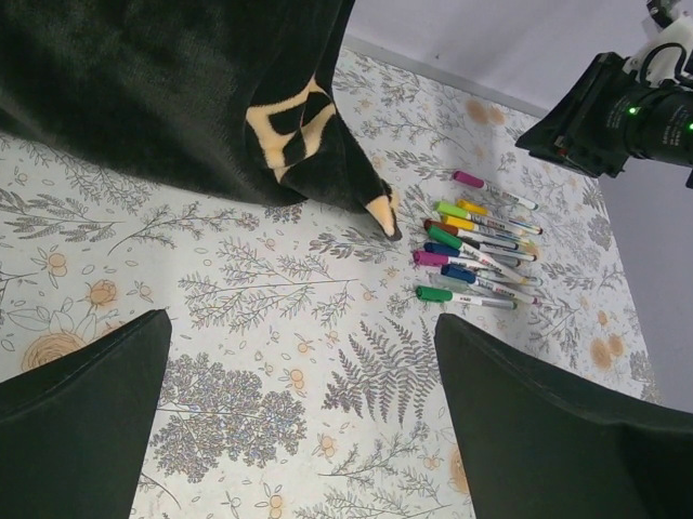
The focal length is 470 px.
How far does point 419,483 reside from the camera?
41.2 centimetres

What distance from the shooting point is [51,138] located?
12.05 inches

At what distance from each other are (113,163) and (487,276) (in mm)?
406

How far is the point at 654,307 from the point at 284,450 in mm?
607

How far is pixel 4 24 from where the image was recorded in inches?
9.60

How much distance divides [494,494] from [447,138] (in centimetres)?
53.8

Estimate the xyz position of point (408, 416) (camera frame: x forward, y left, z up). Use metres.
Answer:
(0.429, -0.056, -0.144)

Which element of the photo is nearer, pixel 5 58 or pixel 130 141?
pixel 5 58

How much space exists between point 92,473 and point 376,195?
36.3 centimetres

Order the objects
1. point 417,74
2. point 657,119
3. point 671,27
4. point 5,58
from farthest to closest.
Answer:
1. point 417,74
2. point 671,27
3. point 657,119
4. point 5,58

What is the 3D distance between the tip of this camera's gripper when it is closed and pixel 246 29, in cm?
21.1

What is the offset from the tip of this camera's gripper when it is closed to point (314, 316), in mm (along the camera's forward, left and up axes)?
(262, 16, -30)

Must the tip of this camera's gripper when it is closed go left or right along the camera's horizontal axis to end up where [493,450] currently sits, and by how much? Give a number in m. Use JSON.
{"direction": "right", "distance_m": 0.046}

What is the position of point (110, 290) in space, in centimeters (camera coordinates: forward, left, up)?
(32.7, 17.2, -2.3)

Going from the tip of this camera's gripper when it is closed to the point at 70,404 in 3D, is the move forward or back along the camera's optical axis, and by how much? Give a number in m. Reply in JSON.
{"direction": "back", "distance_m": 0.065}

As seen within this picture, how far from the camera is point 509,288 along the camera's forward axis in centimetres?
55.9

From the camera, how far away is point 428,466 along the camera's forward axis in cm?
42.3

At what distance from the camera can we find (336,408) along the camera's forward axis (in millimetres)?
393

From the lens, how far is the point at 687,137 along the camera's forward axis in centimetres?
36.8

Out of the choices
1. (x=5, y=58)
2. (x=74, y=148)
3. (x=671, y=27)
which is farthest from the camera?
(x=671, y=27)

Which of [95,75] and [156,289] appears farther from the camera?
[156,289]

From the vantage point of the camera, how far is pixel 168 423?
319 millimetres

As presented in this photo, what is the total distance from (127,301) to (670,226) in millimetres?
749

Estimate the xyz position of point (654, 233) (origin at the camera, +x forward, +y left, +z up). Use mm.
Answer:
(733, -463, 40)

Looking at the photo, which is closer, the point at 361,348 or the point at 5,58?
the point at 5,58

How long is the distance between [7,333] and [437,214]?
0.42m

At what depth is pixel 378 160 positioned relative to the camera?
1.696 feet
